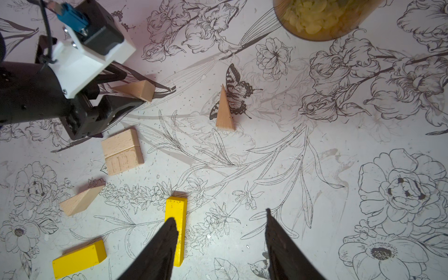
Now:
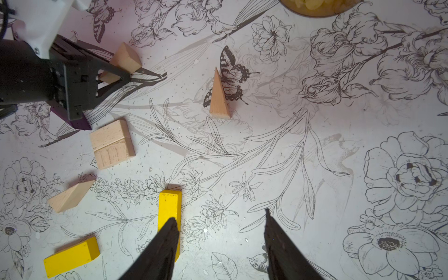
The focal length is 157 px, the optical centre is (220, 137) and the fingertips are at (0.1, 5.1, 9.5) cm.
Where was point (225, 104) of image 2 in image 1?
[230, 118]
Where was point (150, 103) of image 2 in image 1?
[159, 114]
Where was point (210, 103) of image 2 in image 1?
[216, 117]
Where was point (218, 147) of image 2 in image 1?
[222, 157]
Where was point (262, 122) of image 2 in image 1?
[264, 135]
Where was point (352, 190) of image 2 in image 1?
[348, 202]
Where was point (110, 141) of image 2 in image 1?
[120, 149]
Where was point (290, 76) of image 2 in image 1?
[290, 93]
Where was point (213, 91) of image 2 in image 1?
[220, 105]
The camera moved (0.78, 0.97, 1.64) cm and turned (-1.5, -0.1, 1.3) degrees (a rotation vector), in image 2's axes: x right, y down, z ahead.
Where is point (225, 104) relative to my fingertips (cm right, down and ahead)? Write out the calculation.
Match in image 1: (230, 118)
Lens distortion: small, but non-square pixels can throw off triangulation
Depth ≈ 20.7 cm
Right of the camera ≈ 0.6 cm
Down from the camera ≈ -4.0 cm
Offset = (right, down, depth) - fingertips = (0.6, -4.0, 20.7) - (0.1, 5.1, 9.5) = (0.5, -9.1, 11.2) cm
Would closing now pinch that exact spot? no
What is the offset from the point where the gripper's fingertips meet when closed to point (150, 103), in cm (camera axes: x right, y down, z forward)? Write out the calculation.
Match in image 1: (159, 114)
Lens distortion: small
With the camera's turn undone = (159, 114) rotated by (1.5, 0.1, -1.3) degrees = (159, 111)
Disparity in x = 159 - 150 = 9 px, too small to triangulate
Depth ≈ 25.7 cm
Right of the camera ≈ -11.5 cm
Down from the camera ≈ -5.1 cm
Offset = (right, down, depth) - fingertips = (-11.5, -5.1, 25.7) - (0.1, 5.1, 9.5) = (-11.6, -10.2, 16.2) cm
Would closing now pinch that exact spot? no
